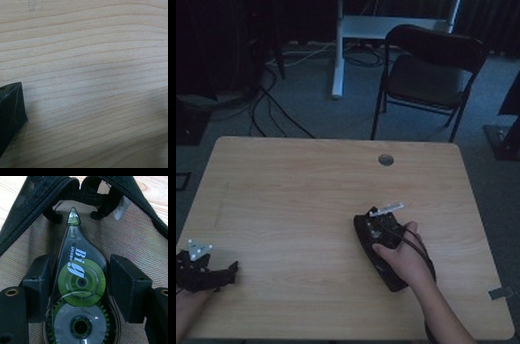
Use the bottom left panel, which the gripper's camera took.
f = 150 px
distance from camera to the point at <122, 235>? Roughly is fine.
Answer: 16 cm.
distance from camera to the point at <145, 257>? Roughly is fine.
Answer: 15 cm.
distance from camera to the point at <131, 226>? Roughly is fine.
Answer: 16 cm.
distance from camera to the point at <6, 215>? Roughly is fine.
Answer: 14 cm.
